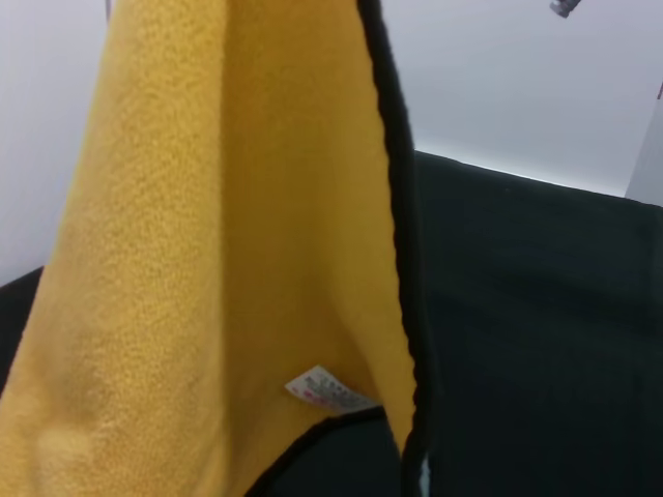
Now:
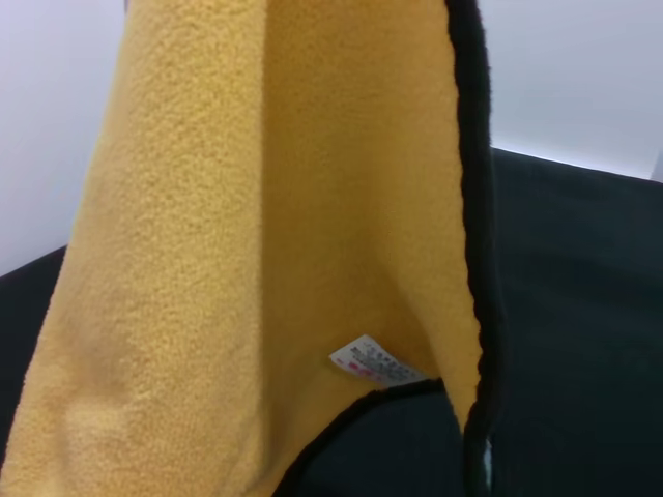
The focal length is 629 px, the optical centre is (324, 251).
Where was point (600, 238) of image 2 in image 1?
[573, 256]
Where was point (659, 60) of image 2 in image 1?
[632, 82]
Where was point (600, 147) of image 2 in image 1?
[576, 166]
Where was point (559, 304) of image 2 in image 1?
[531, 322]
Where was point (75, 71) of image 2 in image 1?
[59, 95]
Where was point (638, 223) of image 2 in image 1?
[611, 241]
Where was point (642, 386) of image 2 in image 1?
[609, 402]
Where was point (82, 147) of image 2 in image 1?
[66, 168]
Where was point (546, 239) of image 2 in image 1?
[521, 257]
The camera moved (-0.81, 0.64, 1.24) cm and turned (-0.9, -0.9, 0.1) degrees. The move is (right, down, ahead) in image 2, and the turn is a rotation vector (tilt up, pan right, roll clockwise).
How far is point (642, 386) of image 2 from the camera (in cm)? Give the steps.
Match in image 1: (609, 402)
Lens distortion: small
Corrected for the turn = (609, 402) rotated by (0.9, 0.9, -0.1) degrees = (620, 392)
Shift in x = 620 - 642 = -22 px
Pixels from centre = 620 - 324 = 296 px
Depth = (focal length × move right - pixels from centre × move ahead) / shift = (629 × (-0.81) - 296 × 1.24) / (-22) = (-509.49 - 367.04) / (-22) = -876.53 / (-22) = 39.8 cm
